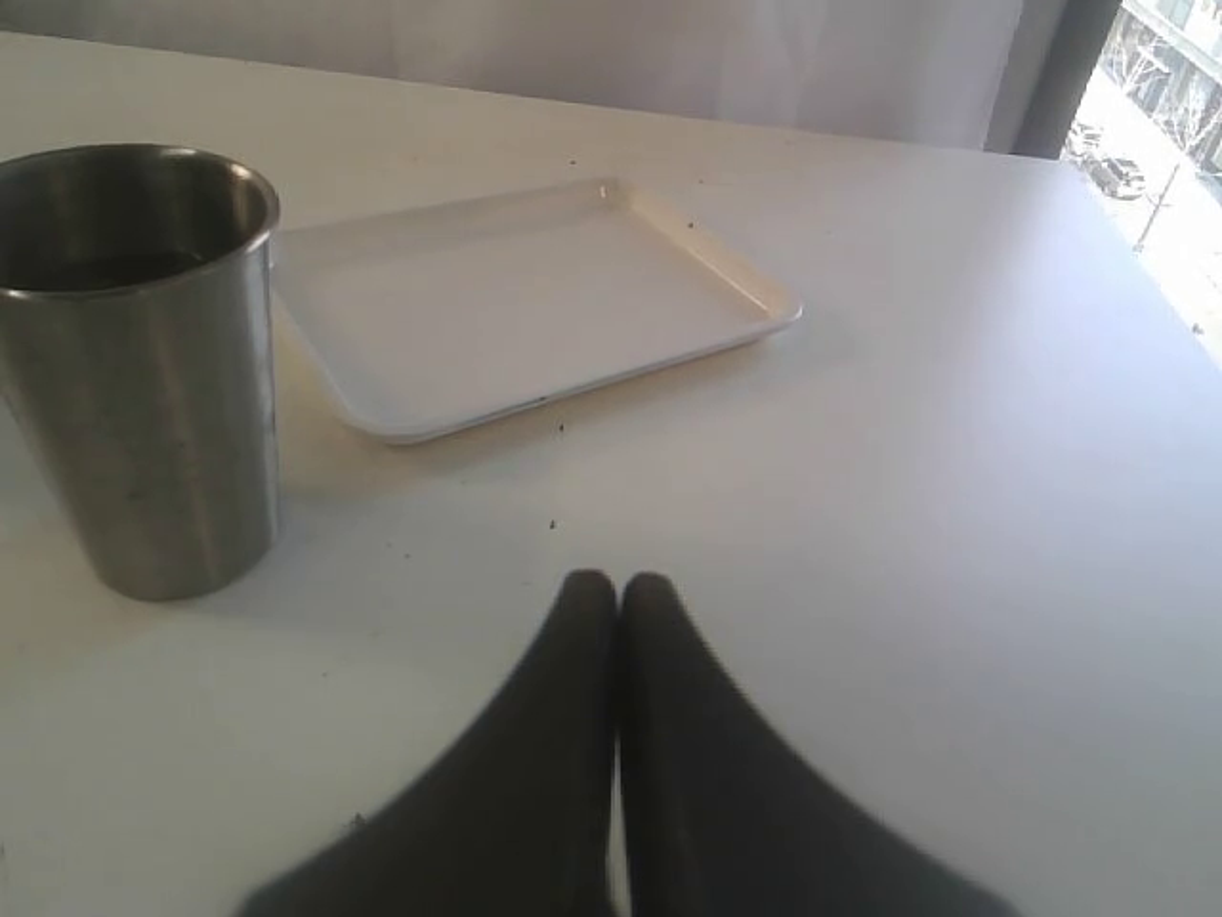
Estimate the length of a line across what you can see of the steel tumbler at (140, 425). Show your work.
Real size ≈ 14.2 cm
Edges: (140, 144), (140, 598)
Size in the image = 598 - 144 = 454 px
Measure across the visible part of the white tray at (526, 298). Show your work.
Real size ≈ 23.3 cm
Edges: (307, 344), (748, 264)
Size in the image = √((748 - 307)² + (344 - 264)²) = 448 px
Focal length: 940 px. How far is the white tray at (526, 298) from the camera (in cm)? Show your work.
Distance from the camera = focal length × real size / size in the image = 940 × 23.3 / 448 = 48.9 cm
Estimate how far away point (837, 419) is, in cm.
42.2
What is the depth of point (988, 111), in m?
0.726
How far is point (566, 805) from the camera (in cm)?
6.9
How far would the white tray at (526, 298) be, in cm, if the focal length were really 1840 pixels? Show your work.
Distance from the camera = focal length × real size / size in the image = 1840 × 23.3 / 448 = 95.7 cm
